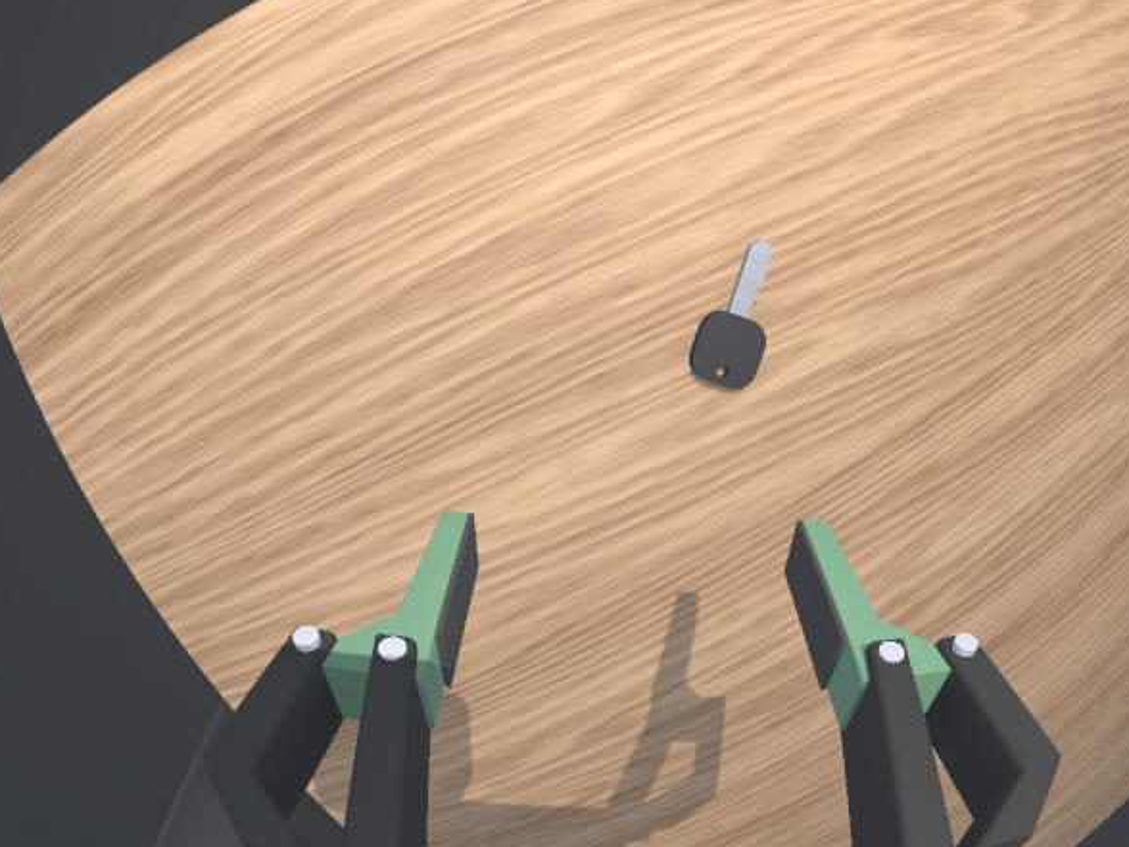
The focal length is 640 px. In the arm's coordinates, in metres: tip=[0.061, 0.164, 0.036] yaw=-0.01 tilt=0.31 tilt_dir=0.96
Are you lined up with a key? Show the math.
Key: at (734, 329)
Where the gripper would land: (584, 449)
Error right in the image ≈ 0.046 m
Error up in the image ≈ 0.039 m
Image right, in the arm's axes = (cos(yaw), sin(yaw)) = (cos(-0.01), sin(-0.01)) = (1.000, -0.010)
Image up, in the arm's axes = (-sin(yaw), cos(yaw)) = (0.010, 1.000)
Move = error right * image right + error up * image up = 0.046 * (1.000, -0.010) + 0.039 * (0.010, 1.000) = (0.046, 0.039) m
Target = tip + move = (0.061, 0.164) + (0.046, 0.039) = (0.107, 0.203) m
Length of the move = sqrt(0.046^2 + 0.039^2) = 0.060 m
Lined up (within 0.02 m)? 0.060 >= 0.02, so no
